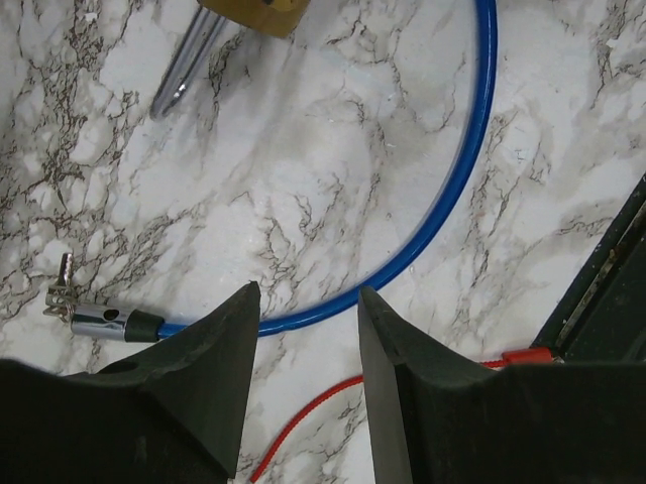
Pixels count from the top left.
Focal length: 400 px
What's the depth of the point at x=538, y=248 in this frame? Answer in millimetres. No need to be exact. Digits only. 296
Straight-line distance, the point at x=564, y=258 to the point at x=538, y=248? Answer in millimetres. No need to be exact. Digits only. 22
What's the distance to the point at x=116, y=399 from the camera position? Answer in millimetres. No need to be exact. Digits only. 49
How far from the camera would you say the point at x=411, y=121 is? Answer in millimetres. No need to be exact. Digits only. 280
